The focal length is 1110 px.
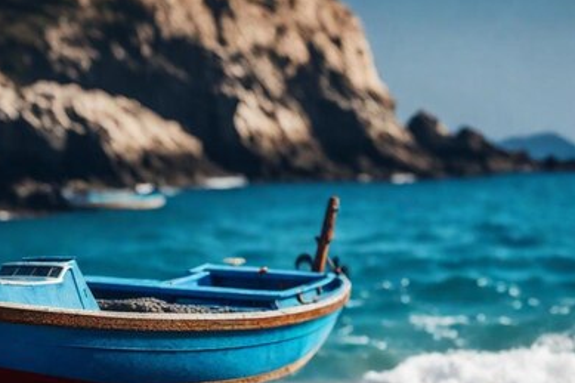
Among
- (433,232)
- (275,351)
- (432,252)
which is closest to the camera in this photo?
(275,351)

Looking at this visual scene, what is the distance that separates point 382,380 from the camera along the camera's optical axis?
16.6m

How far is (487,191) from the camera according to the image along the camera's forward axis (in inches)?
2934

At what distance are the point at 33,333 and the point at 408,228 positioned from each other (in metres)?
36.0

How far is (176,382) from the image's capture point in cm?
1003

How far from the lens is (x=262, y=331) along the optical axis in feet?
35.7

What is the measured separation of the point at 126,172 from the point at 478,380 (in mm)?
55860

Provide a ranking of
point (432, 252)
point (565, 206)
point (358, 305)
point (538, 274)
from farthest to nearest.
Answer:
point (565, 206), point (432, 252), point (538, 274), point (358, 305)

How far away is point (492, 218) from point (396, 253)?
53.2 feet

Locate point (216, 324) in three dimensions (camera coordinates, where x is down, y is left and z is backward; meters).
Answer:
(1.22, 0.65, -10.12)

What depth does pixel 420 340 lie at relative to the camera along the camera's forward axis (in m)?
19.9

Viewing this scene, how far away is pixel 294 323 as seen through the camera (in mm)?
11482

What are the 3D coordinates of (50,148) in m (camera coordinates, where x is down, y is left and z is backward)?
(-2.51, 13.88, -65.34)

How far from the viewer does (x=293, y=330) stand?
11588mm

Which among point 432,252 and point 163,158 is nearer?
point 432,252

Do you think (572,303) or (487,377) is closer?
(487,377)

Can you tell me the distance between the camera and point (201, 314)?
997 cm

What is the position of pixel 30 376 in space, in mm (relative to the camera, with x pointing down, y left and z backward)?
(1535, 2138, -9186)

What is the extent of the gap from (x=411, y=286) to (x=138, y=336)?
17765mm

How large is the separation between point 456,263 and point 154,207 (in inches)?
1160

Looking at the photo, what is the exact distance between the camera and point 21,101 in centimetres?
6706

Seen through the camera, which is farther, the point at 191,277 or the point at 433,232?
the point at 433,232

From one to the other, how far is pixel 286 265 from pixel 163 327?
23512mm
